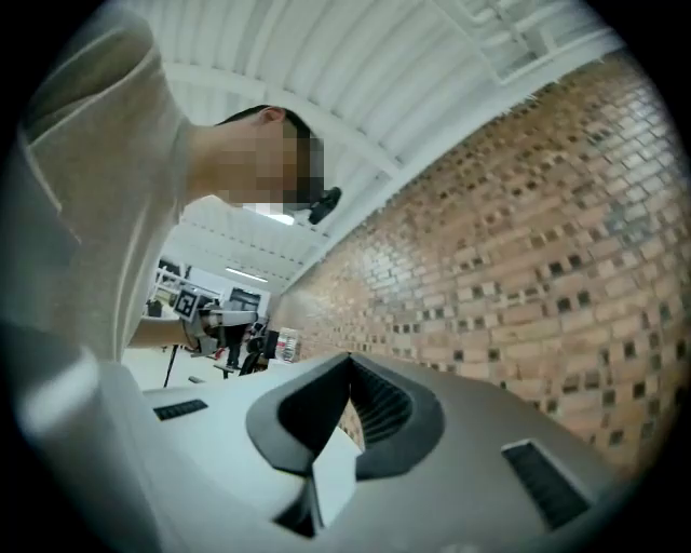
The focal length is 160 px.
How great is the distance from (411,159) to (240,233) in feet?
10.981

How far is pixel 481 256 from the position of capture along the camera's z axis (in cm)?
56.6

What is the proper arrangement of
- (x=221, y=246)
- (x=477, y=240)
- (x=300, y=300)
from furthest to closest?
(x=221, y=246)
(x=300, y=300)
(x=477, y=240)

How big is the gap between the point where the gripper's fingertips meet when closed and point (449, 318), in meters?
0.690

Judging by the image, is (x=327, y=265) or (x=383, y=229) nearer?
(x=383, y=229)

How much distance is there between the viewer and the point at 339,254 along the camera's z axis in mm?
1916

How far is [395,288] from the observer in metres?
0.969

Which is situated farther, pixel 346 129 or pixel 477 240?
pixel 346 129

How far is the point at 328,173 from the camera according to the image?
1.637 m

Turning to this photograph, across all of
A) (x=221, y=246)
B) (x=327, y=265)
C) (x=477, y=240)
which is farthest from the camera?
(x=221, y=246)

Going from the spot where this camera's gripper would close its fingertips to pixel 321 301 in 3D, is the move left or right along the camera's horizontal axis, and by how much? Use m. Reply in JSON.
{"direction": "left", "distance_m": 0.312}

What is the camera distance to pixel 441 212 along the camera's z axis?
0.813 metres

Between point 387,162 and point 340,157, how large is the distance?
1.622 ft

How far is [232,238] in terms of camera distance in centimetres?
323.9

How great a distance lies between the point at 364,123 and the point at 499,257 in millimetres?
1447

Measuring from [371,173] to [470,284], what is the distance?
1518 millimetres

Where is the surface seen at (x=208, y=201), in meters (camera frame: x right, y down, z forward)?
(-2.378, -1.275, 2.170)

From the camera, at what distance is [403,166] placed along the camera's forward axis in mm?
1399

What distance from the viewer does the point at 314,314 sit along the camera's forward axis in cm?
203.9

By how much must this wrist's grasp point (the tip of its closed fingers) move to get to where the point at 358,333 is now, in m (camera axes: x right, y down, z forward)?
(0.093, 0.365, 1.034)

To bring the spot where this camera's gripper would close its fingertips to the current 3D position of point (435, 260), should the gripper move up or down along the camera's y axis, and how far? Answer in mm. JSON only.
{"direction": "up", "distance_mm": 127}

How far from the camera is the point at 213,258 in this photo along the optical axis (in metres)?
4.512

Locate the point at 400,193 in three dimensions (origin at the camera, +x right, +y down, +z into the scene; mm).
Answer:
(426, -658, 1203)

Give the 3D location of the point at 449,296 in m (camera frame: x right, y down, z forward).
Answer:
(0.455, 0.094, 0.652)

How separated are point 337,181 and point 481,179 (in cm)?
149.5

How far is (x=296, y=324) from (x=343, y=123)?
281.3 centimetres
